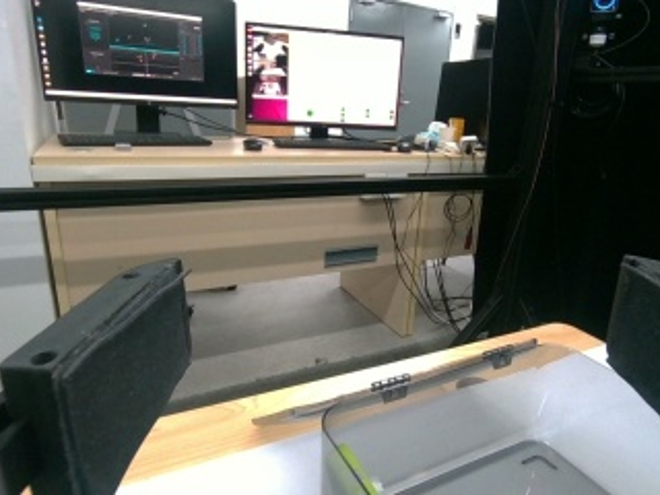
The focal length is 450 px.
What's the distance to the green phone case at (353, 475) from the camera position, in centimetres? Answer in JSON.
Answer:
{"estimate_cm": 23.3}
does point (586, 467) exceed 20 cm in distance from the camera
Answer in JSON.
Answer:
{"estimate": true}
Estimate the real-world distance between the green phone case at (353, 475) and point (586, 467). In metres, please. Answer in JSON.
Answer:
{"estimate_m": 0.246}
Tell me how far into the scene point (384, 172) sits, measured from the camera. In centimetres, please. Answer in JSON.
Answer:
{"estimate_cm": 147.7}
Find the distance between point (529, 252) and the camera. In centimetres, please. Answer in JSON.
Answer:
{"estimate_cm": 143.7}
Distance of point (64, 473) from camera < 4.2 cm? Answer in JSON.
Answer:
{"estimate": false}
